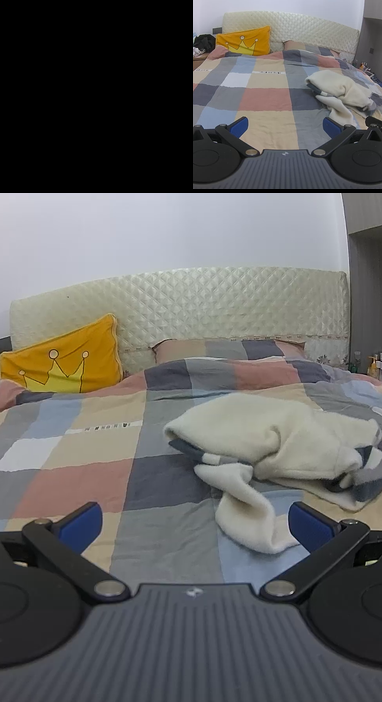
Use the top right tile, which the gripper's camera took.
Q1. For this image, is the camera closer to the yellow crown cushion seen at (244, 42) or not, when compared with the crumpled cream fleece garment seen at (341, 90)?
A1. no

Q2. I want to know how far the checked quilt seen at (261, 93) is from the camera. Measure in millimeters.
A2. 567 millimeters

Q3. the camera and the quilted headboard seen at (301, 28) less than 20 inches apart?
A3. no

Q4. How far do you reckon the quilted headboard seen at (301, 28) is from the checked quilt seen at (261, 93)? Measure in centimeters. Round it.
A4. 100 centimeters

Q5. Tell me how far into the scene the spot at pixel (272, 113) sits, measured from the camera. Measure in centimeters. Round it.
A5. 46 centimeters

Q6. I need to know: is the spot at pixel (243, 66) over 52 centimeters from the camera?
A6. yes

